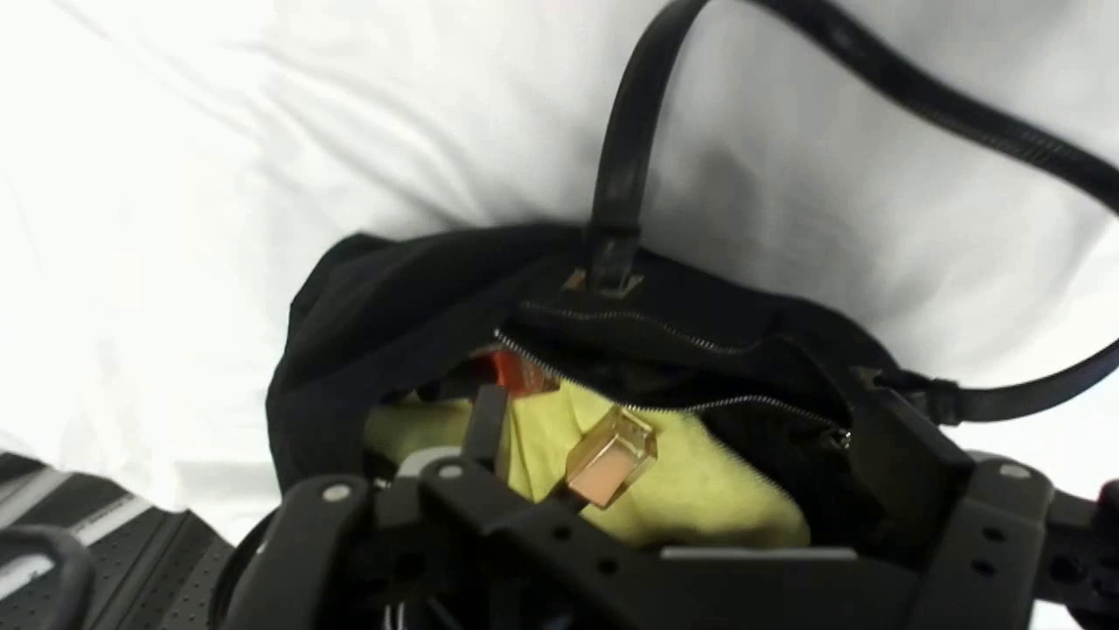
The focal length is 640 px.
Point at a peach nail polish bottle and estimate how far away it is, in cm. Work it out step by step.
Pixel: (608, 465)
Edges: (576, 493), (644, 423)
Size in the image = √((644 − 576)² + (493 − 423)²) = 98 px
Actual size ≈ 4.9 cm
Distance = focal length × actual size / size in the image = 640 × 4.9 / 98 = 32.0 cm
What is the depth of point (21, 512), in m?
0.909
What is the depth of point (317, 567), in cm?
9.0
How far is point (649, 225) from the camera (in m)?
0.314
